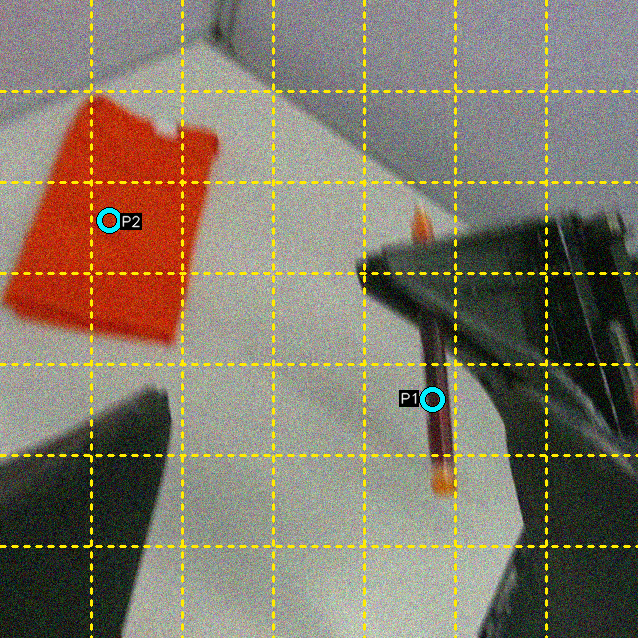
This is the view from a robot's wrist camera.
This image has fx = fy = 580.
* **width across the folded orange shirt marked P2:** 0.152 m.
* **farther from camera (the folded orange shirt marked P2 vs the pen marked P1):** The folded orange shirt.
